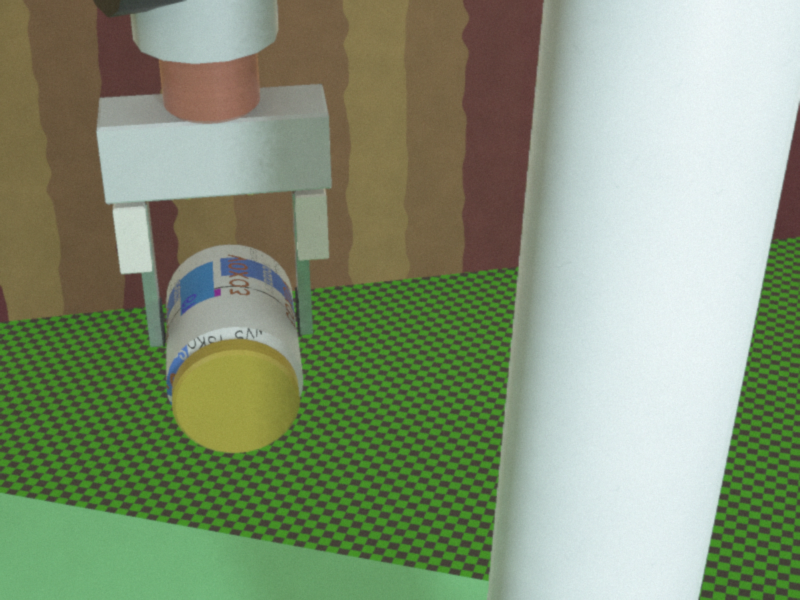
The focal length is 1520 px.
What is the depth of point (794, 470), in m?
2.446
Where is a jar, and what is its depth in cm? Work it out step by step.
Location: (232, 349)
Edges: (166, 349), (298, 349)
Apparent size = 298 − 166 = 132 px
Actual size ≈ 7.6 cm
Depth = focal length × actual size / apparent size = 1520 × 7.6 / 132 = 87.5 cm
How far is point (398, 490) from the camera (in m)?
2.403
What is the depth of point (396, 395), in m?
2.643
